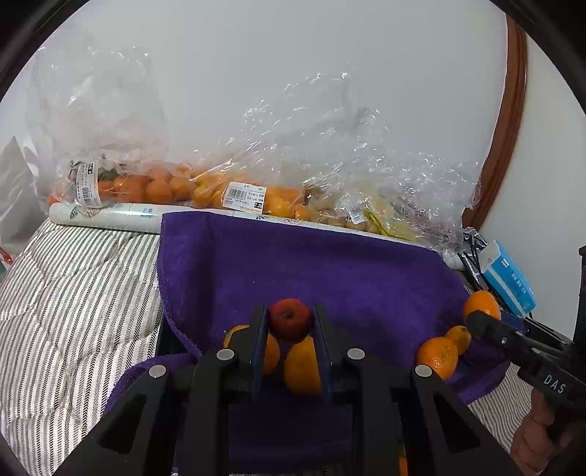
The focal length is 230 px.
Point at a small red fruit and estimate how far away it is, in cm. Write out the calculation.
Location: (289, 316)
Edge pixels: (290, 298), (290, 342)
Apparent size = 342 - 298 = 44 px
Actual size ≈ 2.3 cm
Distance = focal length × actual size / apparent size = 230 × 2.3 / 44 = 12.0 cm
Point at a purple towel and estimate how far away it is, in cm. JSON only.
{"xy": [395, 296], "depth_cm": 23.7}
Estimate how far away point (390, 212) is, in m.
0.308
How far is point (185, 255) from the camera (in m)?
0.162
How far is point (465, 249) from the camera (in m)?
0.342
